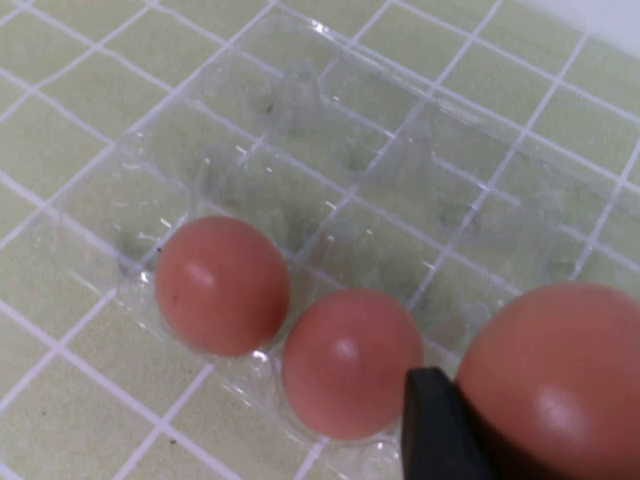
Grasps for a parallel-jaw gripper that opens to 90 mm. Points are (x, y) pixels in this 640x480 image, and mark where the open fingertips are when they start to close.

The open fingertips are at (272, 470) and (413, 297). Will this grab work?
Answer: Yes

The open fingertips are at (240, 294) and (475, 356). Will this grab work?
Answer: No

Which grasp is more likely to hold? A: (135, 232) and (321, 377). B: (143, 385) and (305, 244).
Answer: B

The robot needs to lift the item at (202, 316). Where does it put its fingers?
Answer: [[114, 377], [316, 238]]

